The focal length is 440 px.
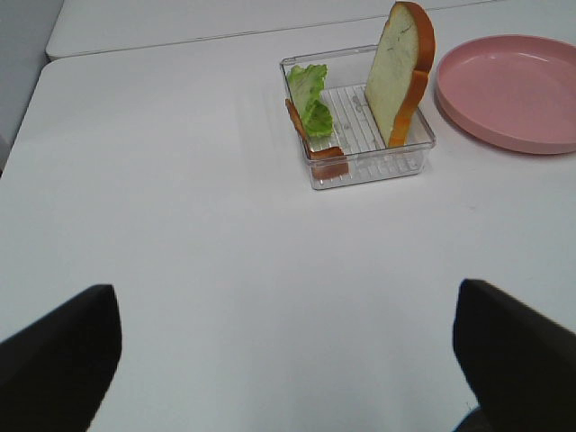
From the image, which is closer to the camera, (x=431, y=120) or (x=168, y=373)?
(x=168, y=373)

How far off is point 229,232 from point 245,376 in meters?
0.143

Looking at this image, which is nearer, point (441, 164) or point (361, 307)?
point (361, 307)

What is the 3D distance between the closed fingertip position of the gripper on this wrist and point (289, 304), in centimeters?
27.8

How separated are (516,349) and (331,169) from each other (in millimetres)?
372

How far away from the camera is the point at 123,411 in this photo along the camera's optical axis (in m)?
0.341

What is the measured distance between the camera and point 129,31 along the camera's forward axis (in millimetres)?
720

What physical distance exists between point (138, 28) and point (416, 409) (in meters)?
0.670

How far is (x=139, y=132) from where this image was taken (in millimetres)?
554

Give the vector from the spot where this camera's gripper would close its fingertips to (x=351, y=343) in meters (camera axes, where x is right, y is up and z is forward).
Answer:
(0.053, -0.089, 0.245)

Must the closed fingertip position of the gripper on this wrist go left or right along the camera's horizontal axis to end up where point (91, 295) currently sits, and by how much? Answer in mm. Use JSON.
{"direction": "left", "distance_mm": 46}

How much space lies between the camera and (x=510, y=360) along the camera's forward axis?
9.6 cm

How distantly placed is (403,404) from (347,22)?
0.563 m

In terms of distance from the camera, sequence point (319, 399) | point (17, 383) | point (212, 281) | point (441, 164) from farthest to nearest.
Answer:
point (441, 164) → point (212, 281) → point (319, 399) → point (17, 383)

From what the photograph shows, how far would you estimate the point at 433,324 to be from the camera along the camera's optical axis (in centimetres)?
37.3

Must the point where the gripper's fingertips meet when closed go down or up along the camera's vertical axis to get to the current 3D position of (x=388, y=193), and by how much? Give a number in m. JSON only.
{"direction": "up", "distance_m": 0.034}

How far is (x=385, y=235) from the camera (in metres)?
0.434

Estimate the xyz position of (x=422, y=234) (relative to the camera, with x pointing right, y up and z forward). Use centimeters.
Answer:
(13.2, -3.7, 43.3)

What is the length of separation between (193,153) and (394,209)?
0.789ft

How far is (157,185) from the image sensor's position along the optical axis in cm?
49.4

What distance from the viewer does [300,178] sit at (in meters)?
0.490

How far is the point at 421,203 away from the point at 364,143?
10.5cm

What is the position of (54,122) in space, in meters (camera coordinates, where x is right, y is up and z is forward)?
(-0.298, 0.094, 0.576)

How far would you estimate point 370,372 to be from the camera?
1.150 feet

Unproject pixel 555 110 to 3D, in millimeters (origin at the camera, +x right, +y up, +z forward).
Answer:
(319, 102, 532)

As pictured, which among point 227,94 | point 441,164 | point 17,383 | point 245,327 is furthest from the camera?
point 227,94
